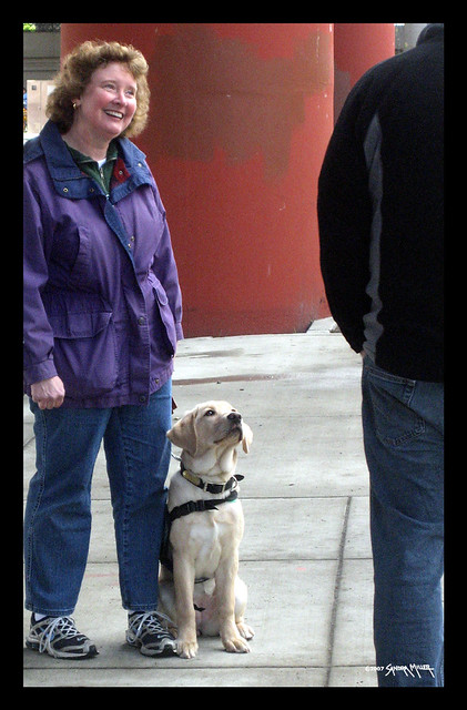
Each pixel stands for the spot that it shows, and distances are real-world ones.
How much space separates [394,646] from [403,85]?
1.41m

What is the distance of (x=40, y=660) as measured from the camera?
7.24 m

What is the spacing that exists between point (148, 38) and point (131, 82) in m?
12.2

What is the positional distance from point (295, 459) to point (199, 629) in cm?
431

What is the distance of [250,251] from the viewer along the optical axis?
784 inches

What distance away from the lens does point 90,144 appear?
7.27 metres

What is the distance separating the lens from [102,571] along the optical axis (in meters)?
8.85

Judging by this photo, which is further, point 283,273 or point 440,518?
point 283,273

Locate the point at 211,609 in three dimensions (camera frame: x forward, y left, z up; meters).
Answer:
(7.57, 0.08, -0.89)

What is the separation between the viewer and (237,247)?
1985 cm

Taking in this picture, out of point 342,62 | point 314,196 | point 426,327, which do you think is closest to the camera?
point 426,327

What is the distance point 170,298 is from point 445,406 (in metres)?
2.73

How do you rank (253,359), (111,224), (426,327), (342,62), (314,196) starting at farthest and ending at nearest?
(342,62), (314,196), (253,359), (111,224), (426,327)

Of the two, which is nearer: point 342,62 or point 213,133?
point 213,133

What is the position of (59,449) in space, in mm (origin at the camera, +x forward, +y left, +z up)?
(7164, 576, -314)

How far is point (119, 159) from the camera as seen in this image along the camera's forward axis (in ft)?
24.3

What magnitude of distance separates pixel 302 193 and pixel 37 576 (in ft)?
43.7

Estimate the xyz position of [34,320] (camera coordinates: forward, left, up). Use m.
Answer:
(6.79, 0.62, 0.11)

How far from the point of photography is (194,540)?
24.0ft

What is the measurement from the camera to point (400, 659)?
17.6ft

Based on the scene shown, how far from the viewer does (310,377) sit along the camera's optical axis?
15981 millimetres

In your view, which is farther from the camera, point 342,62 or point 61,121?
point 342,62

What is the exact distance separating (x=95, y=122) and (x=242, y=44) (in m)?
12.6
